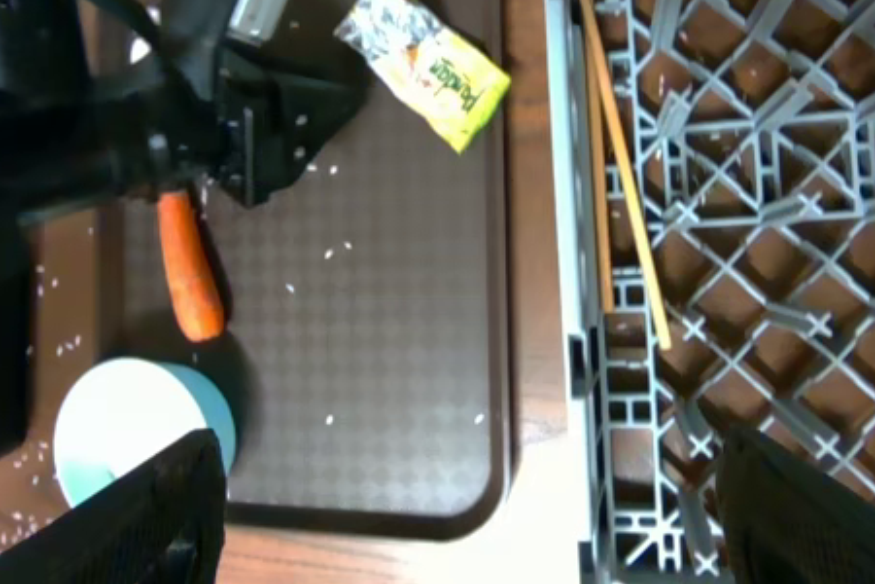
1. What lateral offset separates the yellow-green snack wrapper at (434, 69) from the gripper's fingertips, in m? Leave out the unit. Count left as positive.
0.027
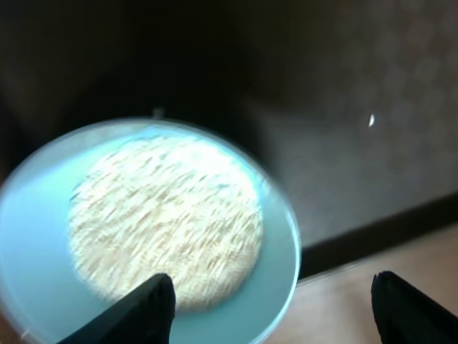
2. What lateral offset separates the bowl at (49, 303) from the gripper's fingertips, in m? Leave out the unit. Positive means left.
0.096
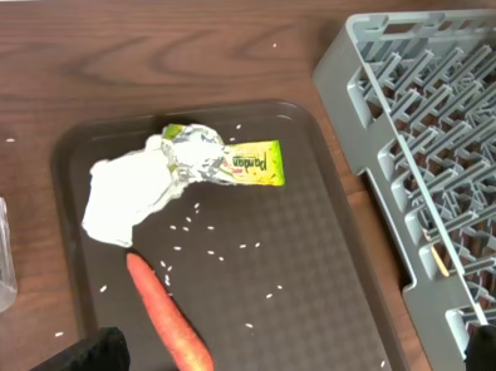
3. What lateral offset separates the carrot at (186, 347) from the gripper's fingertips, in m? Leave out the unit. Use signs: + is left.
0.101
